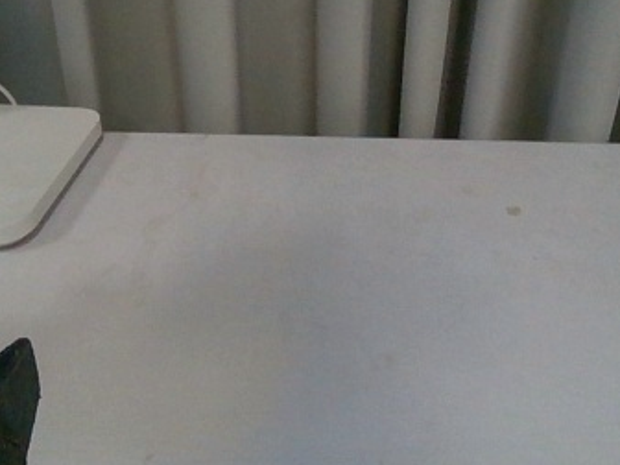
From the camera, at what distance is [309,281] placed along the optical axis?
15.73 inches

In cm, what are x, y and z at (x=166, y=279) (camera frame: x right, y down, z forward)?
(-7.8, 2.5, 39.9)

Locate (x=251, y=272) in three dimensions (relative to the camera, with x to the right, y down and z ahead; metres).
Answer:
(-0.032, 0.022, 0.406)

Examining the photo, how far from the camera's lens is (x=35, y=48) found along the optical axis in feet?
1.895

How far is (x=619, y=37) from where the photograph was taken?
0.508m

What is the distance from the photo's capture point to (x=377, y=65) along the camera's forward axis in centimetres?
56.1

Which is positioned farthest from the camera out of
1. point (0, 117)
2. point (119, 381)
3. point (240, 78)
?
point (240, 78)

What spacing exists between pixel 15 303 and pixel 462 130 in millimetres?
352

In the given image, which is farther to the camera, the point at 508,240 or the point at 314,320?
the point at 508,240

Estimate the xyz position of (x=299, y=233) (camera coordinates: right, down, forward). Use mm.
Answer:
(-7, 0, 438)

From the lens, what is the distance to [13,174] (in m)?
0.458

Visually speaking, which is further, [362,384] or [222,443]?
[362,384]

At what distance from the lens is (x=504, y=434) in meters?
0.318

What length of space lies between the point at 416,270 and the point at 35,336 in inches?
7.97

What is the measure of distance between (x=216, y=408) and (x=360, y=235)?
15.3cm

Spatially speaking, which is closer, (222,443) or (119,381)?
(222,443)

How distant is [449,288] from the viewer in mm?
398

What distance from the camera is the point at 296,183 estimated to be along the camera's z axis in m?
0.485

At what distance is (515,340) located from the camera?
1.198 feet

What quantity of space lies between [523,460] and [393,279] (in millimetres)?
124

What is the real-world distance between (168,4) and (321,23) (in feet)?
0.386

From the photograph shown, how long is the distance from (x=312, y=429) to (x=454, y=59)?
33.8 centimetres

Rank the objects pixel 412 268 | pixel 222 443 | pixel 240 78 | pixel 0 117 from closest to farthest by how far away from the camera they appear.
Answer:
1. pixel 222 443
2. pixel 412 268
3. pixel 0 117
4. pixel 240 78
